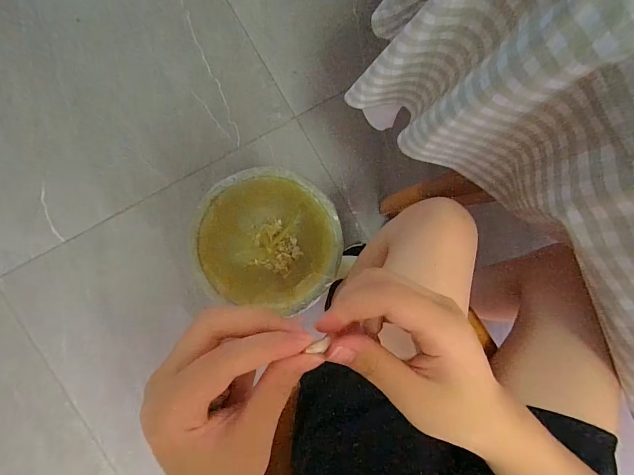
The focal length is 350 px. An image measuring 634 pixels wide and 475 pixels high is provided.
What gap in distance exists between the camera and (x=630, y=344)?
33.7 centimetres

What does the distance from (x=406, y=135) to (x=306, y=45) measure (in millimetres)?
585

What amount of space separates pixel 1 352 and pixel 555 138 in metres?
1.154

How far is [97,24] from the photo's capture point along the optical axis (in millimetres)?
868

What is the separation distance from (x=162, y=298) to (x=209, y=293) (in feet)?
1.166

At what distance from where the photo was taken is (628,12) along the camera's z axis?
20.6 centimetres

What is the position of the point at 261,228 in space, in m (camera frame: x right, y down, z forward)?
(-0.135, -0.021, 0.851)

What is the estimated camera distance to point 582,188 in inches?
11.29

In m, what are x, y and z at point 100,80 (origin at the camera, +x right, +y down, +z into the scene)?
(-0.550, -0.400, 0.883)

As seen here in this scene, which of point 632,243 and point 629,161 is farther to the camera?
point 632,243

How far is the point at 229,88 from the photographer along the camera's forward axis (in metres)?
0.895

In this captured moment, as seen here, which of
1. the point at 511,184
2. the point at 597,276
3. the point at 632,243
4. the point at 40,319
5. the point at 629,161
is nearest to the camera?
the point at 629,161

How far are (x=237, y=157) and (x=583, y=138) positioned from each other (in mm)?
758

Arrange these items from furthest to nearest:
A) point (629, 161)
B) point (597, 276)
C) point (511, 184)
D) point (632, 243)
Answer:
point (511, 184) → point (597, 276) → point (632, 243) → point (629, 161)

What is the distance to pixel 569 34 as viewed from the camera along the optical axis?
23.5 centimetres

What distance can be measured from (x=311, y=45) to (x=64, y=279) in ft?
2.802

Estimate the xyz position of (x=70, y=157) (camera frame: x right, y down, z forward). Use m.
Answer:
(-0.616, -0.199, 0.870)

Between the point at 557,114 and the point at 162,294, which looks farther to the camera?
the point at 162,294

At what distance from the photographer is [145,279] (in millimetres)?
873

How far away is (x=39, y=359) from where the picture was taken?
834 millimetres

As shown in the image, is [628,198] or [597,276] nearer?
[628,198]

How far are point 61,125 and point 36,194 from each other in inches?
7.16

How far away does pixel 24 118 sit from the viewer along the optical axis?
859mm
